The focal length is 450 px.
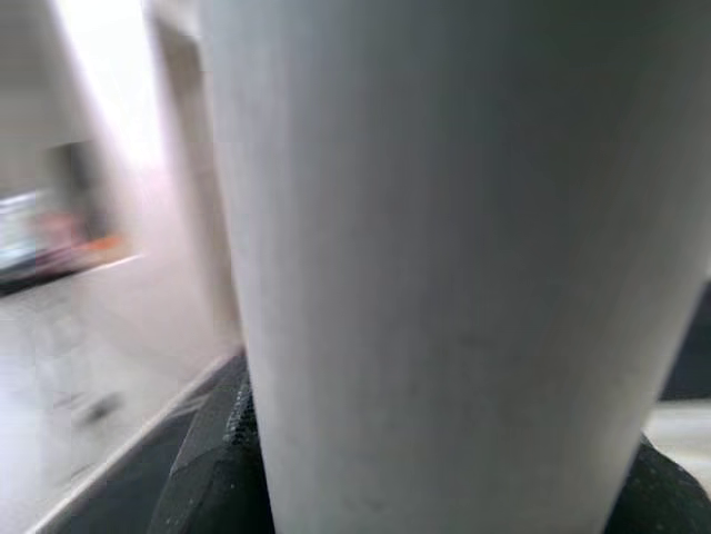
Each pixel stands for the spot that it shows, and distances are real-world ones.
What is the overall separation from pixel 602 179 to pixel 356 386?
3.4 centimetres

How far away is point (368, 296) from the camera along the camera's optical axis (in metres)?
0.05

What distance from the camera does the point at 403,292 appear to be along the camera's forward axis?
47 mm

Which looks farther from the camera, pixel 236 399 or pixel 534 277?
pixel 236 399

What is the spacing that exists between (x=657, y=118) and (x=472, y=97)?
1.7cm

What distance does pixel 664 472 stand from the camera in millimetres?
64

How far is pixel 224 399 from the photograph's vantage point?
7.0cm

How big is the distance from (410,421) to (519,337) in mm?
16

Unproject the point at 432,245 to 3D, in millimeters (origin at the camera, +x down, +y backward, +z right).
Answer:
(-2, -45, 8)

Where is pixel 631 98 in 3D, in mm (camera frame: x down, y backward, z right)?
(-14, -39, 24)

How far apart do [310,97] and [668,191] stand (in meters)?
0.04

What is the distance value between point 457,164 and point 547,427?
0.108 ft

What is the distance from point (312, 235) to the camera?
0.160 feet

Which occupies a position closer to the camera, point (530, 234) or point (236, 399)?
point (530, 234)

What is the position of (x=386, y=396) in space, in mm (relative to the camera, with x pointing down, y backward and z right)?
(16, -52, 4)

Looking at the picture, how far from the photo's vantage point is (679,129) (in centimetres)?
4.1

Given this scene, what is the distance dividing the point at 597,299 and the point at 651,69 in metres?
0.02

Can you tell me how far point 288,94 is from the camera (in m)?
0.04

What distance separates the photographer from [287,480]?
0.202 feet

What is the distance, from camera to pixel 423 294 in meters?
0.05
